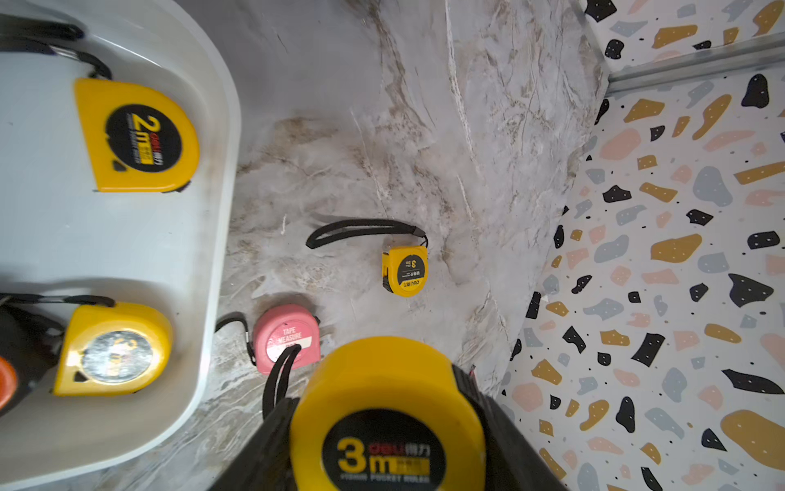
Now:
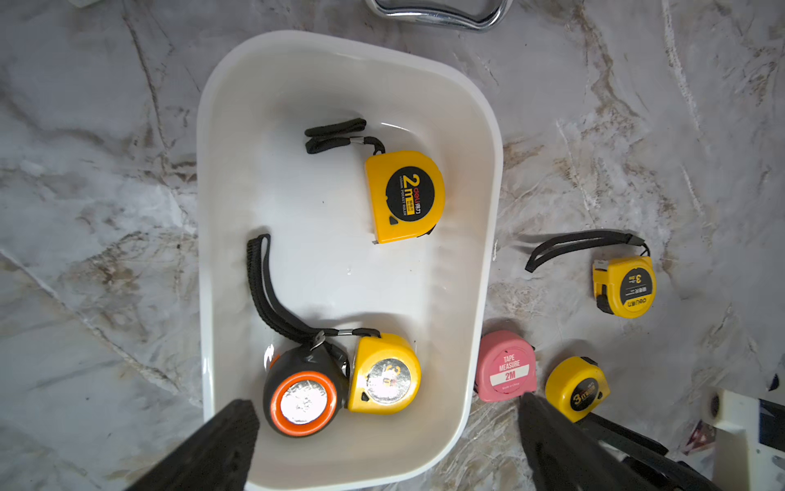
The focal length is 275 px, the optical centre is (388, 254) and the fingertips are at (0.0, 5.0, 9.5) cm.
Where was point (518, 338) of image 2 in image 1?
[303, 311]
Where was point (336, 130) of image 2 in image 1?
[16, 25]
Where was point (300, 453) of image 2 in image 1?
out of view
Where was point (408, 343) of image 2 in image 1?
[162, 315]
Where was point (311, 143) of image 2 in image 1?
out of view
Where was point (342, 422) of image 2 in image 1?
[44, 408]
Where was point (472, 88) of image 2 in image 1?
[190, 22]
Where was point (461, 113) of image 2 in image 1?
[192, 55]
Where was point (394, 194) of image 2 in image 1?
[119, 134]
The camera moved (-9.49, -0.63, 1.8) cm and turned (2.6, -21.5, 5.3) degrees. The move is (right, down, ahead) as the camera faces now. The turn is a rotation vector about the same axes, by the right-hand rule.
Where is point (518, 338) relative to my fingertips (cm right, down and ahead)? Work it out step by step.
Match in image 1: (303, 311)
Lens distortion: small
With the camera's turn undone = (303, 311) rotated by (-2.6, 21.5, -5.3) degrees = (414, 324)
Parallax in x = 414 - 518 = -104 px
Pixels from centre = 414 - 388 = 26 px
Depth = (focal length * move right - pixels from centre * move ahead) / parallax = (275 * (-9.49) - 26 * 1.8) / (-104) = (-2609.75 - 46.8) / (-104) = -2656.55 / (-104) = 25.5 cm
Right of the camera ~ 12.2 cm
Down from the camera ~ 7.2 cm
Offset = (right, down, depth) - fingertips = (12.2, 7.2, 25.5) - (0.0, 5.0, 9.5) = (12.2, 2.2, 16.0) cm
Between the fingers? no
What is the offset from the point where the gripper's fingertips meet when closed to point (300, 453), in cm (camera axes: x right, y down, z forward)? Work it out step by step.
Match in image 1: out of view, so can't triangulate
Depth ~ 19.3 cm
Right of the camera ~ -6.1 cm
Down from the camera ~ 13.0 cm
Offset = (right, down, depth) - fingertips = (-6.1, 13.0, 19.3) - (0.0, 5.0, 9.5) = (-6.1, 8.0, 9.8) cm
Between the fingers? no
